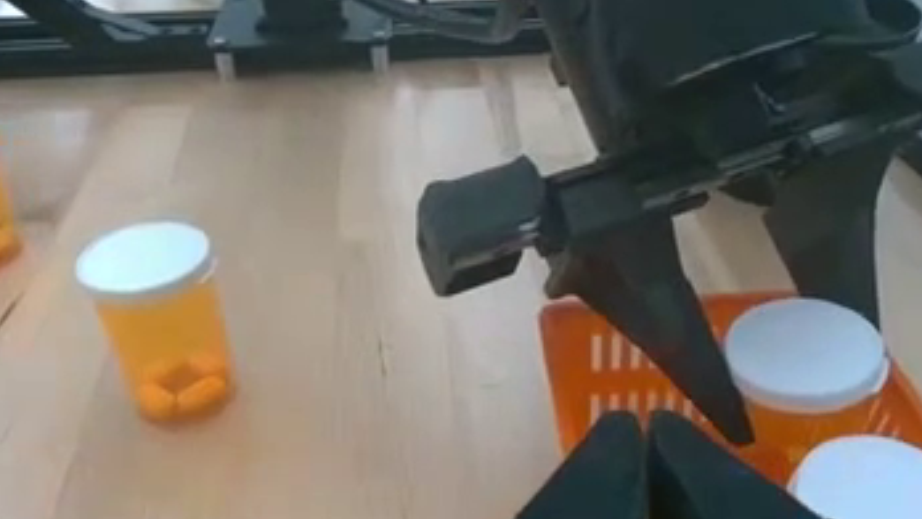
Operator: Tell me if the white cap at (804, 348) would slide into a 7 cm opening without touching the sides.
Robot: Yep.
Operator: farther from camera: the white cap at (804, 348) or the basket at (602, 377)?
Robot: The basket.
